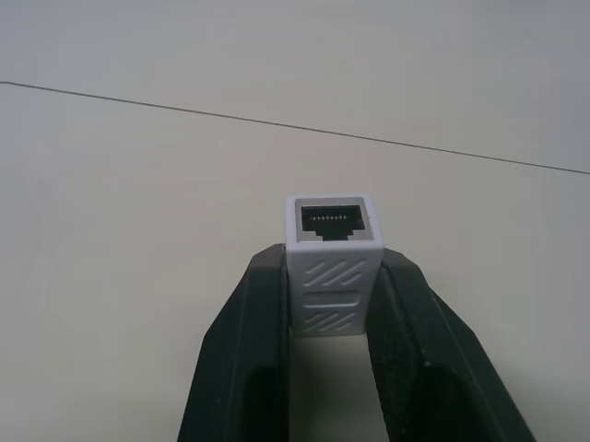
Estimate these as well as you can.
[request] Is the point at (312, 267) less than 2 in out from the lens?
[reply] No.
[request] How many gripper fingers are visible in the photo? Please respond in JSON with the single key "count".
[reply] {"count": 2}
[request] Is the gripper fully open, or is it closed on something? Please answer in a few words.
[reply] Closed on an object.
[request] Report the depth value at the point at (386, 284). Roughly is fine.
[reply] Roughly 3 in.
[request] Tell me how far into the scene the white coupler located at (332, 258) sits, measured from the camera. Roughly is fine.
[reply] Roughly 3 in.
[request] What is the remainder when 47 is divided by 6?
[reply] The remainder when 47 is divided by 6 is 5.
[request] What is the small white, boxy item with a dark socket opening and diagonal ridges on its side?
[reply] It appears to be a network cable coupler with an Ethernet-style socket.
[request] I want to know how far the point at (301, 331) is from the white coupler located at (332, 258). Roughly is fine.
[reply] Roughly 1 in.
